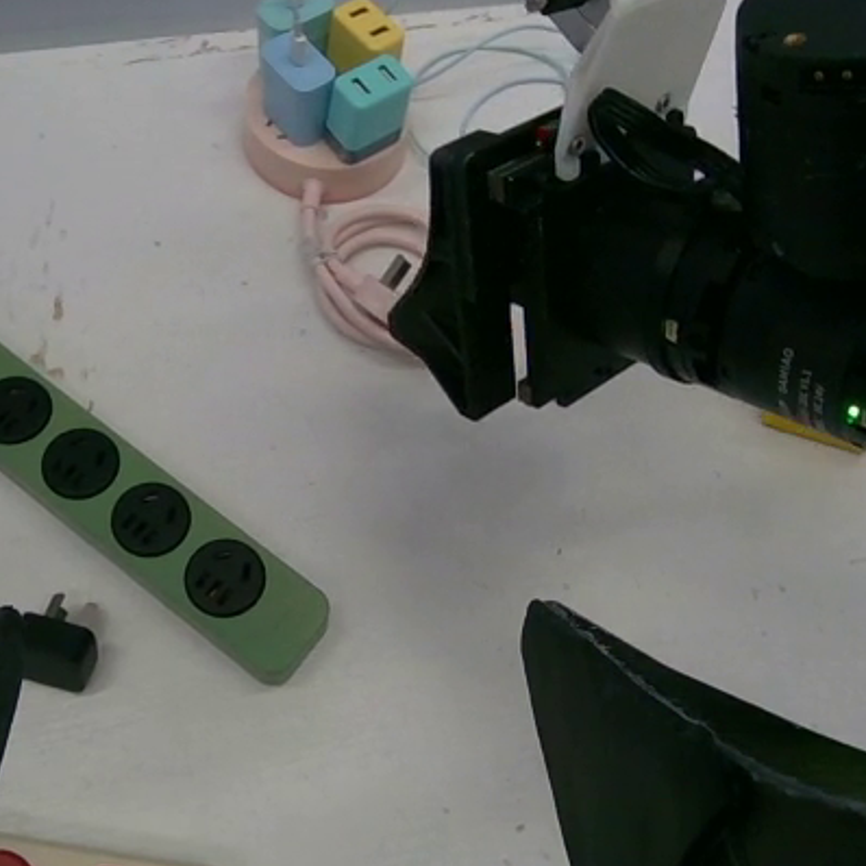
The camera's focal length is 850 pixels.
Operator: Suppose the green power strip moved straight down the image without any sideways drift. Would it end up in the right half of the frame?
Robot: no
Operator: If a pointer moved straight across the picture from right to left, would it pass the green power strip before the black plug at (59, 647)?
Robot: yes
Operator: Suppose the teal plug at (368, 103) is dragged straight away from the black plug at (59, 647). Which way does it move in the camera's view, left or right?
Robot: right
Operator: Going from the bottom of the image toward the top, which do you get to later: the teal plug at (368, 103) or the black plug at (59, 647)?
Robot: the teal plug
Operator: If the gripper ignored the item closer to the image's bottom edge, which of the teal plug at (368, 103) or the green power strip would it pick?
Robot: the teal plug
